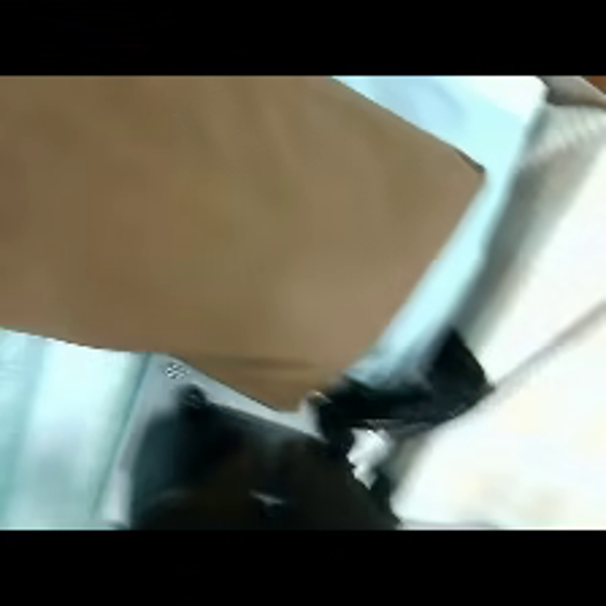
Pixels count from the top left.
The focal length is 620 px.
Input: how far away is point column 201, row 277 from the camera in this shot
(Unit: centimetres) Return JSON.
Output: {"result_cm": 34.0}
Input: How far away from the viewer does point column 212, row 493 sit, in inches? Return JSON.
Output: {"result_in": 5.9}
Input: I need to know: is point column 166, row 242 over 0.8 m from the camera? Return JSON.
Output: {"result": false}
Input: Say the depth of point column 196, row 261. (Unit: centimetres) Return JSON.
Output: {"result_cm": 33.5}
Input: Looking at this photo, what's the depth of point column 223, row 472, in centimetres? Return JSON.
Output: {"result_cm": 16.8}
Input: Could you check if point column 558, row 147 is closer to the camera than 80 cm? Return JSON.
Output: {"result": true}
